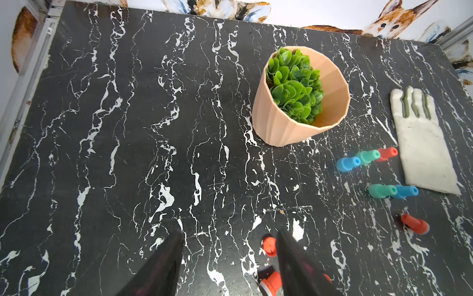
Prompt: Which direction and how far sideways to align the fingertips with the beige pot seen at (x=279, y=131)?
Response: 2.9 in to the right

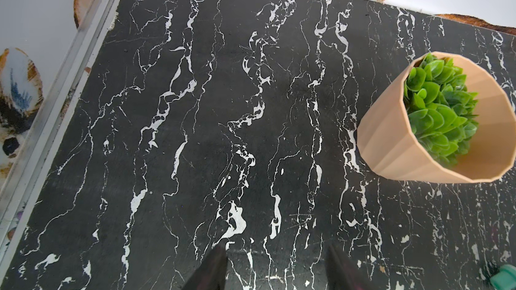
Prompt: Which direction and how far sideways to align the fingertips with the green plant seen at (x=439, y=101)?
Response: 6.3 in to the right

